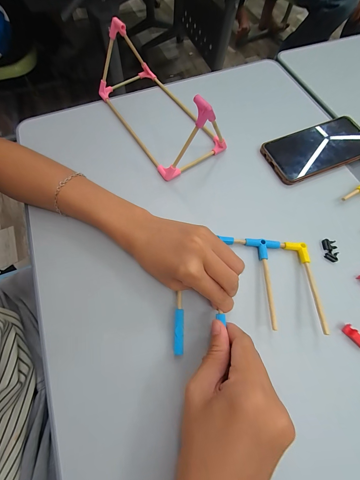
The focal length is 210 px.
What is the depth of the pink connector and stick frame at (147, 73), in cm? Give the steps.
Edge pixels: (112, 18), (216, 154)
Physical size ~ 25.2 cm
Apparent size = sqrt((216 - 112)**2 + (154 - 18)**2) = 171 px
Depth = focal length * physical size / apparent size = 210 * 25.2 / 171 = 30.9 cm
